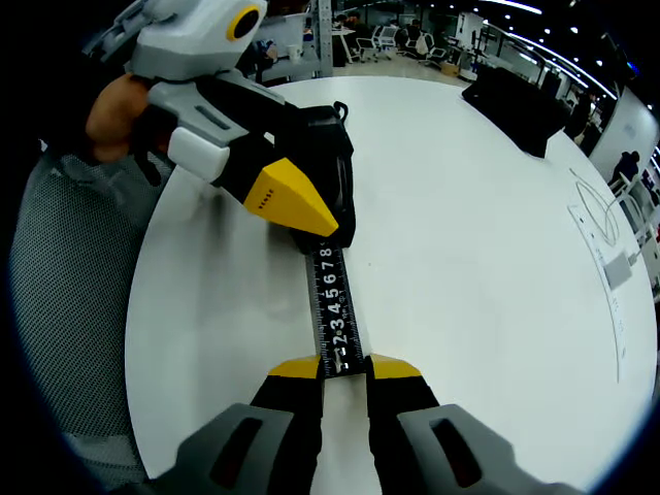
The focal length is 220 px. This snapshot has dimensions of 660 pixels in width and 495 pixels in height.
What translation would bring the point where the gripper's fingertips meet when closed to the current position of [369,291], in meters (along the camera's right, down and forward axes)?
(0.017, -0.036, 0.021)

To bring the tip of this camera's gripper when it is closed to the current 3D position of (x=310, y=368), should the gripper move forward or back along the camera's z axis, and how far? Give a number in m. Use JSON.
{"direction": "back", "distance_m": 0.038}

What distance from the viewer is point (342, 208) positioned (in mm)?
132

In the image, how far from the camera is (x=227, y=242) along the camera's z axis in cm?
17.0

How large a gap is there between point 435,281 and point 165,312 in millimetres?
220

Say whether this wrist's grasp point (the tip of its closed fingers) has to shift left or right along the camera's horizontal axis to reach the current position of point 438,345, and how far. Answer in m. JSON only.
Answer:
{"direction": "right", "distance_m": 0.062}

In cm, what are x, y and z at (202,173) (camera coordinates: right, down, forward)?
(-6.8, -4.0, 8.9)

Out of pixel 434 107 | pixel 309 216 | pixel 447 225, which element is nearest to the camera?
pixel 309 216

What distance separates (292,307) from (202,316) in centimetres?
7.3

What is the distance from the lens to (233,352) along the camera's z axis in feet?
0.414

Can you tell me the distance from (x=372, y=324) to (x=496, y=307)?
0.100 meters

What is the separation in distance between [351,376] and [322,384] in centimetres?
3.6

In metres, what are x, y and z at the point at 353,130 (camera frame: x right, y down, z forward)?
(0.018, -0.156, 0.248)

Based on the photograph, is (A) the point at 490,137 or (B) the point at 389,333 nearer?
(B) the point at 389,333

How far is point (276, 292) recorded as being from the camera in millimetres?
148

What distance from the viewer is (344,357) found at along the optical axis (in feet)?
0.368

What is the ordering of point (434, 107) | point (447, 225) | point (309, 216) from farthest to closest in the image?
point (434, 107) → point (447, 225) → point (309, 216)

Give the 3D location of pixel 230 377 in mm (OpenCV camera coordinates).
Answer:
(-73, 84, 117)

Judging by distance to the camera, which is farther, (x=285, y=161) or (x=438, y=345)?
(x=438, y=345)

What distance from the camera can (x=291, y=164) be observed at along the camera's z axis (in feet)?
0.348

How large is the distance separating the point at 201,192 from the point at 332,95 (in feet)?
0.926

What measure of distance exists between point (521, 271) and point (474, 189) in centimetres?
9.9

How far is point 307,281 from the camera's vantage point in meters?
0.150

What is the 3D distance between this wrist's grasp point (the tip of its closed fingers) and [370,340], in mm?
18

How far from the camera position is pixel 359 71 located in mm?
2521

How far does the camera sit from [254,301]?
14.4cm

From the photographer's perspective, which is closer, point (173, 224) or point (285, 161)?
point (285, 161)
